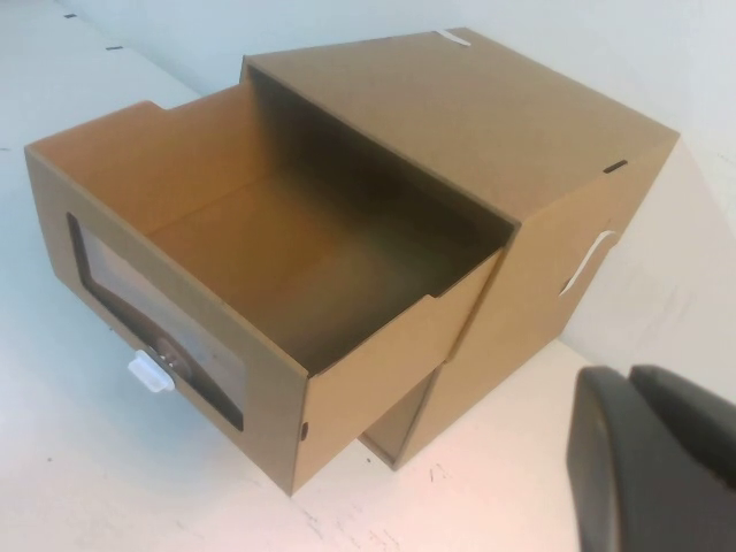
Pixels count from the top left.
Comparing pixel 504,451 with pixel 82,85, the nearer to the camera is pixel 504,451.
Measured from the camera, the closer of pixel 29,519 and pixel 484,428 is pixel 29,519.
The picture puts pixel 508,27 at a depth of 74 cm.
The camera sees pixel 184,385 at a depth of 49 cm.
Straight-line distance, pixel 82,85 to pixel 184,385: 79 cm.
The distance between the lens and pixel 430,151 is 53 cm.
